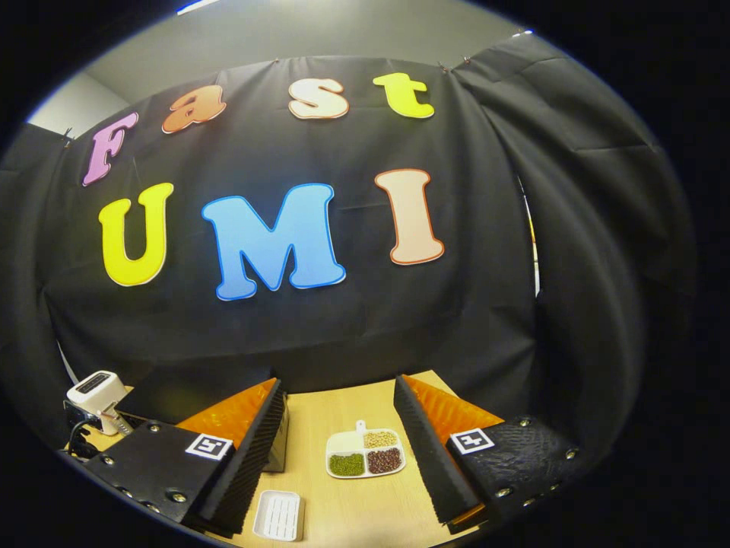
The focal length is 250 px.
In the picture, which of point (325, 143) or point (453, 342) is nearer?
point (325, 143)

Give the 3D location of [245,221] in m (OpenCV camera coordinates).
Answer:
(-0.297, -0.154, 0.545)

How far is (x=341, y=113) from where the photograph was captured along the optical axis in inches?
22.85

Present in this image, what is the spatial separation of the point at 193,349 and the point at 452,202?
0.900 metres

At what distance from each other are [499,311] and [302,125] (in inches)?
34.39

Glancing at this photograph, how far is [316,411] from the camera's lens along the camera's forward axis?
531mm

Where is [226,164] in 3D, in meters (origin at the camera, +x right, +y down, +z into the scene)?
(-0.360, -0.343, 0.512)

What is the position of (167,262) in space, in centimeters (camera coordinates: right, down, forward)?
(-51.9, -4.0, 48.8)

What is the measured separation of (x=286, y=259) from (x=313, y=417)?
0.465m

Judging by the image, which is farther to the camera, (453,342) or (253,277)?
(453,342)

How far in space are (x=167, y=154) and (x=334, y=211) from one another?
0.547 metres

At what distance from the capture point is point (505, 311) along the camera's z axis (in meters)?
0.695

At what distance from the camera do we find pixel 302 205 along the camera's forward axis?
22.74 inches

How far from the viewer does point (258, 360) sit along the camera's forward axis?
1.912 feet

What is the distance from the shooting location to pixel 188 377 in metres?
0.519

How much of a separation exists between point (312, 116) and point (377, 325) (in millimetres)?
713

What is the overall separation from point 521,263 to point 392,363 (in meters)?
0.544

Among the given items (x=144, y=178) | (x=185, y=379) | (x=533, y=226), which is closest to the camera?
(x=144, y=178)

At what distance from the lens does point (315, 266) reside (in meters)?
0.600

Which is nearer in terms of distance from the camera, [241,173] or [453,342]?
[241,173]

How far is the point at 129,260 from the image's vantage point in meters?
0.434

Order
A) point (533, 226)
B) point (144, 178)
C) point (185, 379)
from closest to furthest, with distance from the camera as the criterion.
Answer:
1. point (144, 178)
2. point (185, 379)
3. point (533, 226)

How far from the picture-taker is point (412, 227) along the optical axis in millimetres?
650
